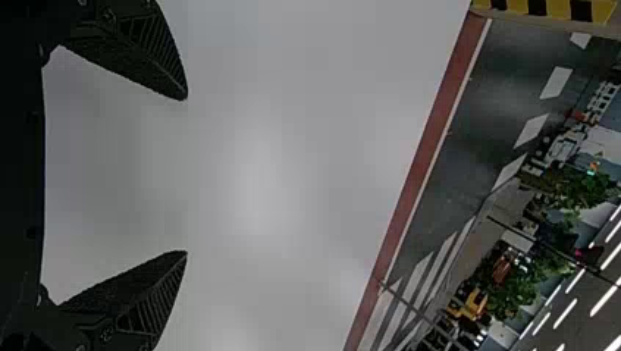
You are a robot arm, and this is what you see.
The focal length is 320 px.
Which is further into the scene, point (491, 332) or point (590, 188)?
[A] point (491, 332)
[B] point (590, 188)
A
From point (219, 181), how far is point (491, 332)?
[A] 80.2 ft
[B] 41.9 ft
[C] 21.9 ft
B
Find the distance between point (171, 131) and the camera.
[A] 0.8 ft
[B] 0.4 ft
A
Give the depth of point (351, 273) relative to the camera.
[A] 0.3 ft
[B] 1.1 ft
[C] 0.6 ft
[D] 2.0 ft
D
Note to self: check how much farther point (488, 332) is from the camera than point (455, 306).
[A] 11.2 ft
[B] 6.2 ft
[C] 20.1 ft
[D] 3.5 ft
B
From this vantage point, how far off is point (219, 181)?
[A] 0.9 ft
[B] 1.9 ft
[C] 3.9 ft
A
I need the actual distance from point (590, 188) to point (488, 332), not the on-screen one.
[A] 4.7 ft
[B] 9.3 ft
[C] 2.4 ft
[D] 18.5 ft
D
